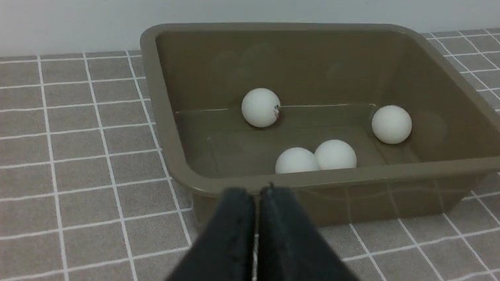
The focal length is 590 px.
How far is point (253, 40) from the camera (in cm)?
59.1
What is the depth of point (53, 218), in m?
0.475
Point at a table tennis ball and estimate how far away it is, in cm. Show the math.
Pixel: (391, 119)
Opposite edges: (372, 124), (411, 124)
Span in the image = 411 − 372 = 39 px
Physical span ≈ 3.9 cm
Depth = focal length × physical span / span in the image = 590 × 3.9 / 39 = 59.0 cm
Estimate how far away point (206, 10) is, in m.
0.694
